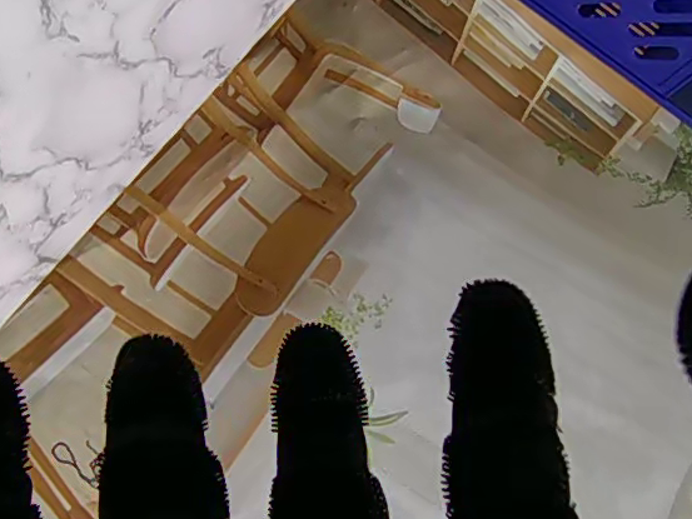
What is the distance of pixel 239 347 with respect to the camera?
64.3cm

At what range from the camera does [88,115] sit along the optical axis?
34.4cm

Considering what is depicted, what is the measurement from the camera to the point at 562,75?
866 millimetres

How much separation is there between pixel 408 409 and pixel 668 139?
0.522 metres

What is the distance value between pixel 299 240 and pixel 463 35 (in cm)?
33.7

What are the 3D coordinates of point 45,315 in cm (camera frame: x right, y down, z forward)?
(-26.0, 4.9, 58.8)

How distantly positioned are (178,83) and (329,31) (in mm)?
398

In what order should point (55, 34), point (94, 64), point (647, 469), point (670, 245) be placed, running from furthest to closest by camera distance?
point (670, 245) → point (647, 469) → point (94, 64) → point (55, 34)

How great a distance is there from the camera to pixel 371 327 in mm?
675

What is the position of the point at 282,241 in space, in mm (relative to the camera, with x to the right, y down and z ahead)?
(-66, -18, 702)

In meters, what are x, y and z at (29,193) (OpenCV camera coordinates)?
(-0.159, -0.033, 0.340)

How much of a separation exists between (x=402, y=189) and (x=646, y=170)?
324 mm

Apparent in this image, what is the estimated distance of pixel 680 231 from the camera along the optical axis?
0.809 meters

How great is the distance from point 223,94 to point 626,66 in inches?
16.10

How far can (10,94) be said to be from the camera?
0.886 ft

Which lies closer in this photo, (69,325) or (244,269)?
(69,325)

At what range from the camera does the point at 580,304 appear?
728 mm

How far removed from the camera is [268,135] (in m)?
0.745

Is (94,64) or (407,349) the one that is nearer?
(94,64)

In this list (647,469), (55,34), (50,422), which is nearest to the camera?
(55,34)

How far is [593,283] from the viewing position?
0.747m

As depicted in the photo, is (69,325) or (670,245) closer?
(69,325)

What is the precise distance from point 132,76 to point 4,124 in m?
0.091
